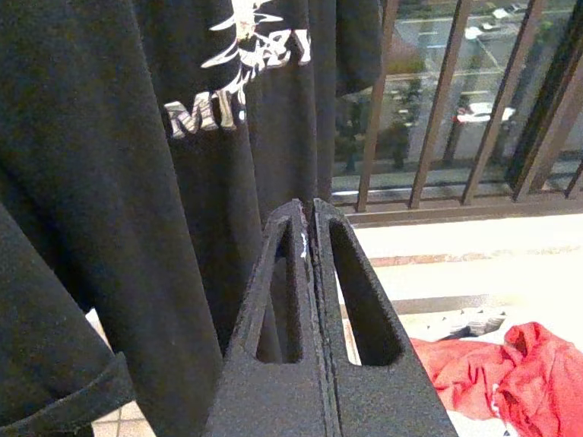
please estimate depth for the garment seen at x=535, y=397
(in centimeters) 80.6 cm
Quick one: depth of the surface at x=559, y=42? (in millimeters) 981 mm
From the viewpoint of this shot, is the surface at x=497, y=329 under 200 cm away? yes
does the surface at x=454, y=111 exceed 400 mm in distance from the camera yes
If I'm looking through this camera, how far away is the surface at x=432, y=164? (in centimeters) 115.9 cm
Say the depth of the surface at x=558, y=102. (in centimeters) 104.4 cm
